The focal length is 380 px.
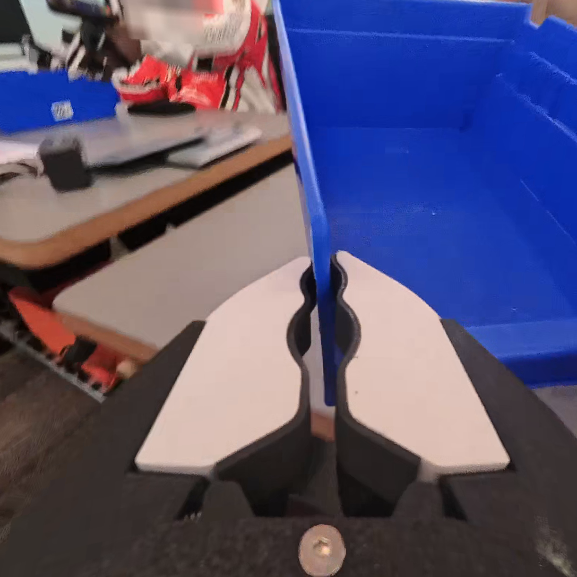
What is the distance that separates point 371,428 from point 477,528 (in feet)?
0.07

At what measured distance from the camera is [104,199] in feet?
1.77

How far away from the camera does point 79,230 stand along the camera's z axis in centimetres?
47.8

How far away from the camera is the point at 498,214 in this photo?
0.26 m

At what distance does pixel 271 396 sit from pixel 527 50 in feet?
1.17

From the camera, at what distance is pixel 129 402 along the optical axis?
7.8 centimetres

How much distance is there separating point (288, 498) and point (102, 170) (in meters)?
0.58

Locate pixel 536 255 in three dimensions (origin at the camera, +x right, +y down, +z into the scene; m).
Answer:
(0.164, -0.022, 0.233)

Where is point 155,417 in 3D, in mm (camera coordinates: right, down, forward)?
(-24, 24, 74)

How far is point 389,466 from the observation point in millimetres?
65

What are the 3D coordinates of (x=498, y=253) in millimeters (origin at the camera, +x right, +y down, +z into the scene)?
(139, -23, 236)

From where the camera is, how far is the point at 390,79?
0.32 m

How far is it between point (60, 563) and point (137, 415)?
0.078ft

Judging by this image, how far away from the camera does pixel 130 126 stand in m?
0.95

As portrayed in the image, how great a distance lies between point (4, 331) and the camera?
1.52m

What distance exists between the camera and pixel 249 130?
30.04 inches
